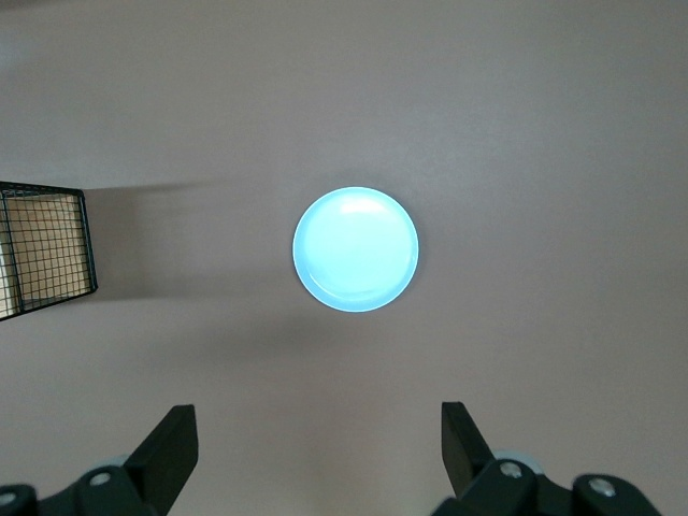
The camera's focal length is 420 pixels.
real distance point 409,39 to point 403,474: 0.672 m.
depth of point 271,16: 0.589 m.
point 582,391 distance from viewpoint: 0.649 m.
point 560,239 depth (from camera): 0.619 m.
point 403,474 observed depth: 0.677 m.
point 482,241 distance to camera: 0.623 m.
